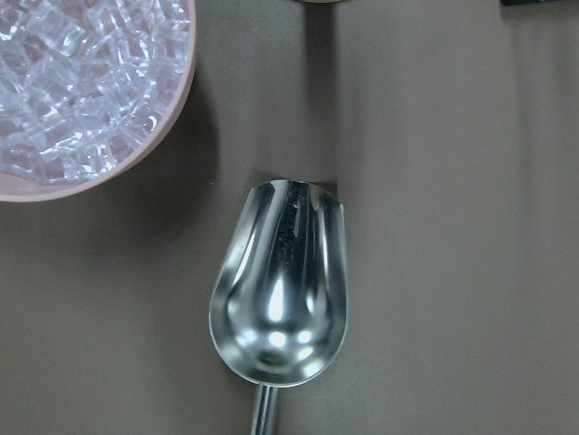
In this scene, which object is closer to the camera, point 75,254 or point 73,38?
point 73,38

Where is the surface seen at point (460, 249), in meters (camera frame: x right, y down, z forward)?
(0.136, 0.026, 0.341)

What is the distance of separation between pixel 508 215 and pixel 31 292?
1.258 feet

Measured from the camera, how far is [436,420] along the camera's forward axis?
348 millimetres

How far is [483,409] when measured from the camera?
348 mm

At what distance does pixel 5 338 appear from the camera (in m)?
0.34

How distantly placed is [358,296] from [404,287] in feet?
0.12

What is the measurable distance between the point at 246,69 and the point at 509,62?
0.20m

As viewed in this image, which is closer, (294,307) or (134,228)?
(294,307)

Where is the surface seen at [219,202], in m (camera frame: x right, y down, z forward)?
(-0.055, -0.012, 0.340)

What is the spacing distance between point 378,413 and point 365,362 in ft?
0.14

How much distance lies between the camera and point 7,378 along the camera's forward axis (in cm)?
34.7

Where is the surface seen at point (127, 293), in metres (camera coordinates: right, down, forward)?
(-0.129, 0.060, 0.343)

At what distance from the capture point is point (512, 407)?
0.35 m

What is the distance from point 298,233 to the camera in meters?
0.32

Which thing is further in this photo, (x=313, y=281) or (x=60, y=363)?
(x=60, y=363)

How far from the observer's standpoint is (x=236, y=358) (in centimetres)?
30.4

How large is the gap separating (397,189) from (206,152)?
0.15 meters

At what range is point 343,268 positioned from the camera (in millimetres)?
325

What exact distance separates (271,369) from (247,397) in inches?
2.27

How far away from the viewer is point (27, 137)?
27.6 cm
